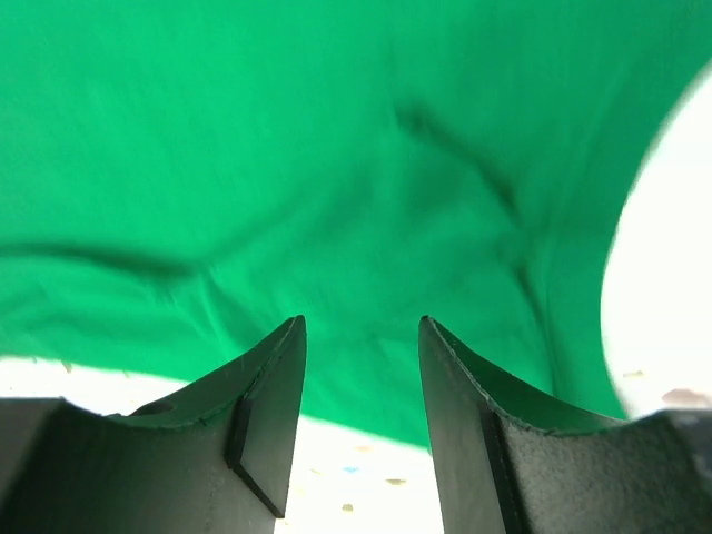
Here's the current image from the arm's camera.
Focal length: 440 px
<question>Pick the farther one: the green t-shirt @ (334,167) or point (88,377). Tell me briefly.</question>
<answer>Point (88,377).</answer>
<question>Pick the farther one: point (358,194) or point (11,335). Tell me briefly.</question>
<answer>Point (11,335), by depth.</answer>
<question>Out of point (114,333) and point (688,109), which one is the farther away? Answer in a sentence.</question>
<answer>Point (114,333) is the more distant one.</answer>
